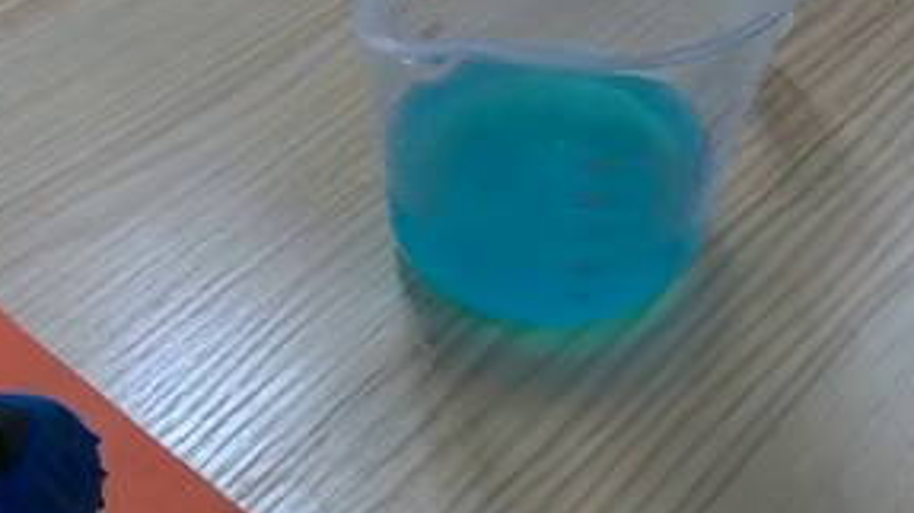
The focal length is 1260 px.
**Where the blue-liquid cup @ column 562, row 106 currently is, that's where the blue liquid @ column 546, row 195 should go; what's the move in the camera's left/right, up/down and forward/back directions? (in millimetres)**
2 millimetres to the right / 14 millimetres up / 18 millimetres back

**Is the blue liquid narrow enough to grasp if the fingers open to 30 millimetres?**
No

